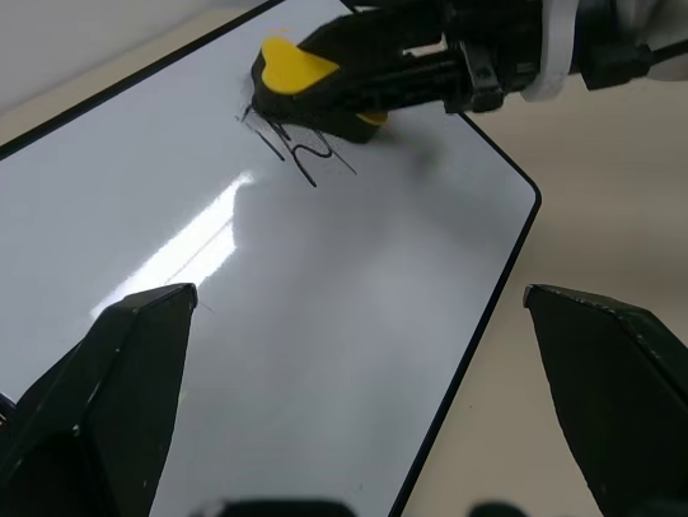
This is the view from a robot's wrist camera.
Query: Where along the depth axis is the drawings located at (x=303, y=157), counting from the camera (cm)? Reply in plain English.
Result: The estimated depth of the drawings located at (x=303, y=157) from the camera is 24.2 centimeters.
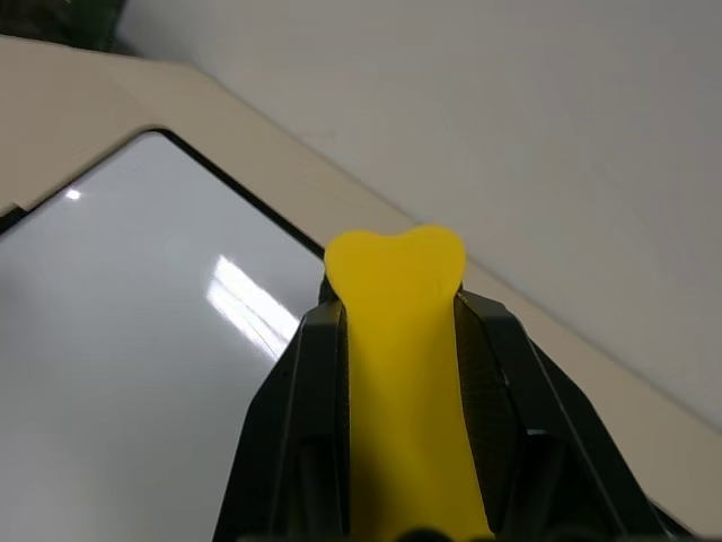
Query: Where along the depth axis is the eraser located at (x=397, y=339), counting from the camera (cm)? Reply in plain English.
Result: The estimated depth of the eraser located at (x=397, y=339) from the camera is 9.5 centimeters.
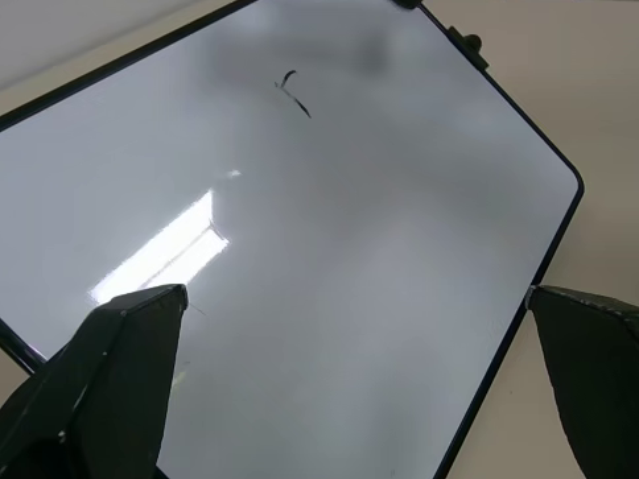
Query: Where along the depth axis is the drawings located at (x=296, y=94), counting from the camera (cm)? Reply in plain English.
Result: The estimated depth of the drawings located at (x=296, y=94) from the camera is 23.8 centimeters.
